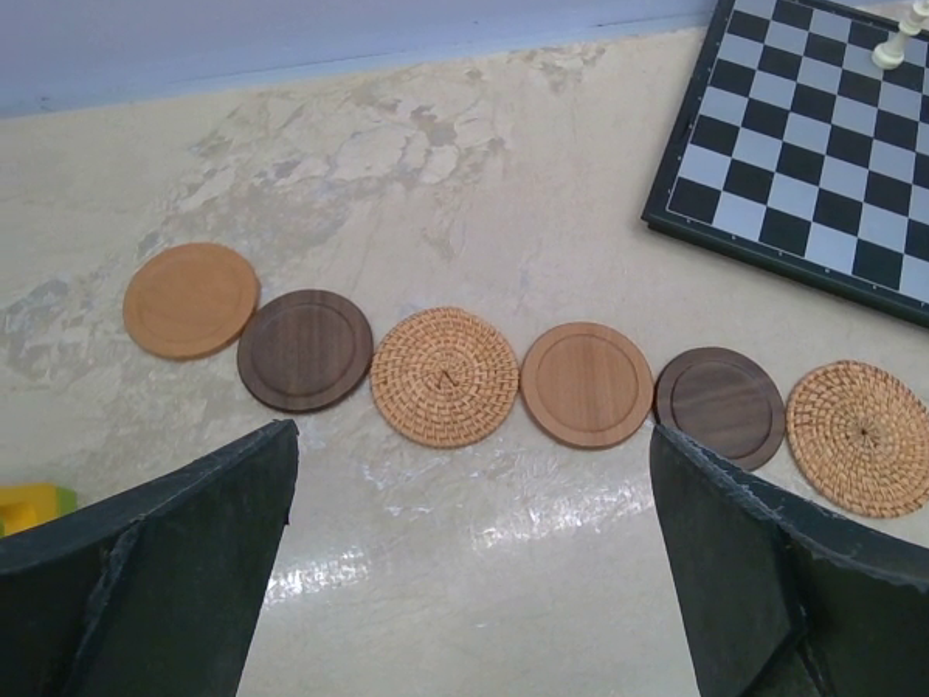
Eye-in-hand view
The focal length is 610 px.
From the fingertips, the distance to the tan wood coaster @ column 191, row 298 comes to thirty-four centimetres.
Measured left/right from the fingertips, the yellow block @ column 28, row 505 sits twenty-five centimetres left.
